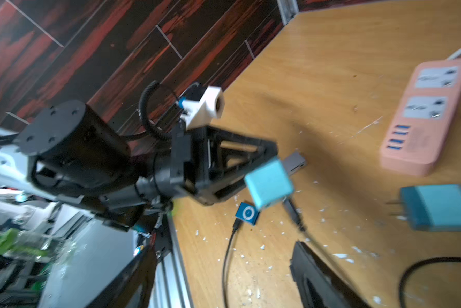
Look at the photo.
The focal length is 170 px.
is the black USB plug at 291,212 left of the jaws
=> No
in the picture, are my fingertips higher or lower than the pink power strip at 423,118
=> Lower
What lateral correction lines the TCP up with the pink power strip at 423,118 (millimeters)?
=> Right by 255mm
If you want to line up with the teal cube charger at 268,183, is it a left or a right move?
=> Right
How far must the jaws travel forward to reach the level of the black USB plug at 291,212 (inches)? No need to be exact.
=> 6in
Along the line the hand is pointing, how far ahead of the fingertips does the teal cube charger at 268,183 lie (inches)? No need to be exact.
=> 2in
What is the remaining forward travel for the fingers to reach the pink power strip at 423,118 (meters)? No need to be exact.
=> 0.15m
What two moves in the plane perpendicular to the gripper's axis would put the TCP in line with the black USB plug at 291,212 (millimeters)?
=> Right by 114mm / down by 117mm
